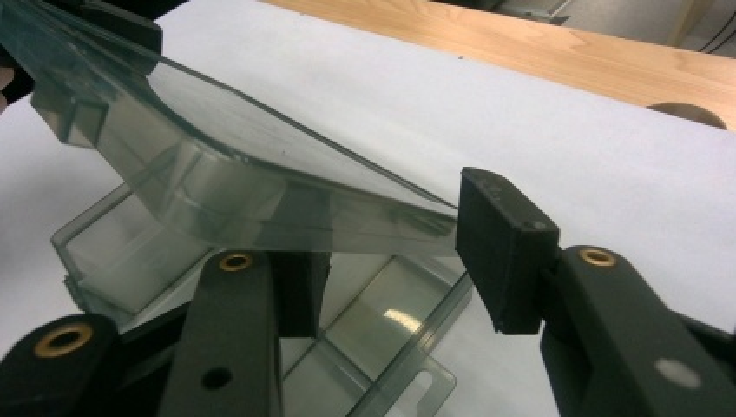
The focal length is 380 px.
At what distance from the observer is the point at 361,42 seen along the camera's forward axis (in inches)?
13.70

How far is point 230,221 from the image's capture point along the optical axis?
6.2 centimetres

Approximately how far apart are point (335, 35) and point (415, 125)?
0.529 feet

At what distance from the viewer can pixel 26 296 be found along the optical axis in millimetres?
244

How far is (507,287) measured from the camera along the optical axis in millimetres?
77

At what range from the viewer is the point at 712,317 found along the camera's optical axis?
157 mm

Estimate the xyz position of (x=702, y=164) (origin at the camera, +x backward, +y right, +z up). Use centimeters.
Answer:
(-20.1, 18.0, 2.4)

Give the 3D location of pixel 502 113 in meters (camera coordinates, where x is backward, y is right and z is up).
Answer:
(-0.255, 0.091, 0.064)

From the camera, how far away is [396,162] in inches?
9.78

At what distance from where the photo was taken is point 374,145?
263 mm

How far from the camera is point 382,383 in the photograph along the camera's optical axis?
0.13 metres

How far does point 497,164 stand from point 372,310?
0.12 metres

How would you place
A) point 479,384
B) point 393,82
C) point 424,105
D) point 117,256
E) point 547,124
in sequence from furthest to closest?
point 393,82
point 424,105
point 547,124
point 117,256
point 479,384

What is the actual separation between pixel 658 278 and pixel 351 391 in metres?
0.15

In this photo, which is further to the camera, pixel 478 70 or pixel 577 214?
pixel 478 70

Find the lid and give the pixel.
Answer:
[243,148]

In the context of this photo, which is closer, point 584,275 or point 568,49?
point 584,275

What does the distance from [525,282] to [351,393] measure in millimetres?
122
